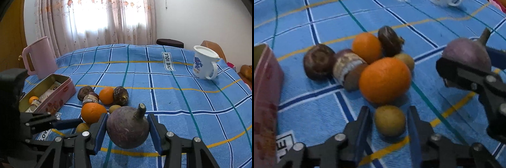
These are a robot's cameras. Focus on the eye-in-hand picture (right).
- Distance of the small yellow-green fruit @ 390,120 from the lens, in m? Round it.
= 0.11
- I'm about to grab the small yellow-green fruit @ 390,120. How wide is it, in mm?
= 25
